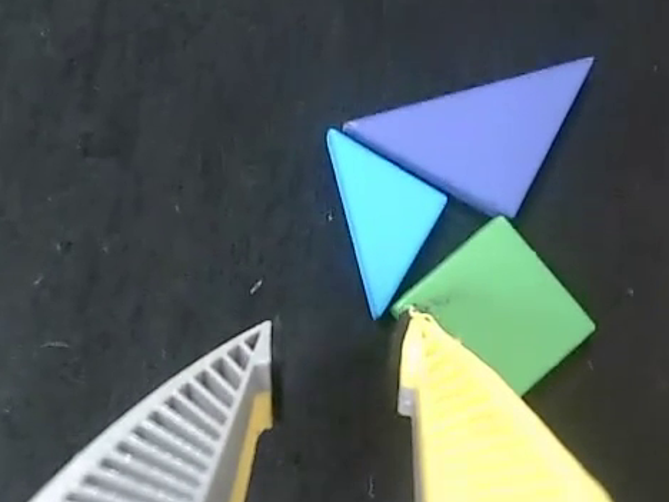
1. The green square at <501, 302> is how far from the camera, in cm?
15.5
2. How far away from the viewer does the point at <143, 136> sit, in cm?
16.4
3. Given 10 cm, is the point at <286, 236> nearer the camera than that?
Nope
